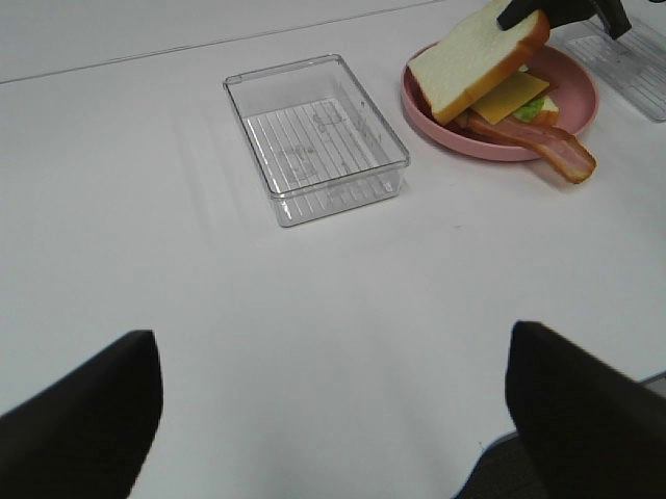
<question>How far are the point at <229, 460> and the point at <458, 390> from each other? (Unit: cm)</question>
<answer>approximately 16.4 centimeters</answer>
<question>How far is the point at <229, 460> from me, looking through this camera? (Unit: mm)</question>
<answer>approximately 339 millimeters</answer>
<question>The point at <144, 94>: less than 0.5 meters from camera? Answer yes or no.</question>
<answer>no</answer>
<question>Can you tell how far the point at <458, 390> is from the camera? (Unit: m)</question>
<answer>approximately 0.369 meters</answer>
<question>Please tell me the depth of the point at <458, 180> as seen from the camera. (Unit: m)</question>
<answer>approximately 0.511 meters</answer>
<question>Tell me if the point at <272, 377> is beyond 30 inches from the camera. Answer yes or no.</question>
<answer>no</answer>
